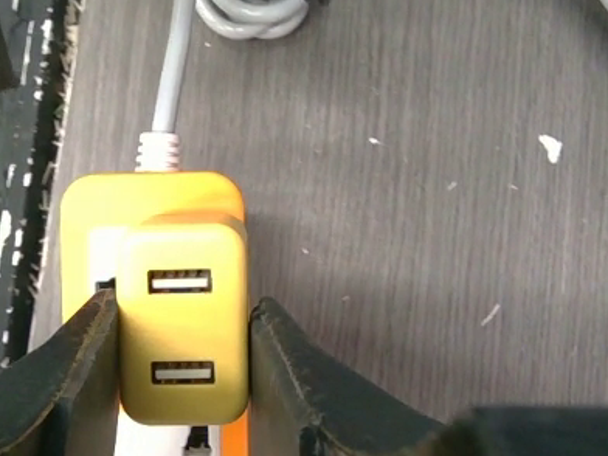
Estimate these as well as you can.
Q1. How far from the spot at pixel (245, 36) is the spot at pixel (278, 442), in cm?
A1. Somewhere around 20.4 centimetres.

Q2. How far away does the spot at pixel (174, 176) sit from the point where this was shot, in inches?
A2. It's roughly 6.7 inches from the lens.

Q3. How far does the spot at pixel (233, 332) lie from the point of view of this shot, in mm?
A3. Depth: 129 millimetres.

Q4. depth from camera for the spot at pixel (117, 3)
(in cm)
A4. Its depth is about 27.6 centimetres.

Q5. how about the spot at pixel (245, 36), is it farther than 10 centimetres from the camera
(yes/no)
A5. yes

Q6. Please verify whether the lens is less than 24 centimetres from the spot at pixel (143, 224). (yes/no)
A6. yes

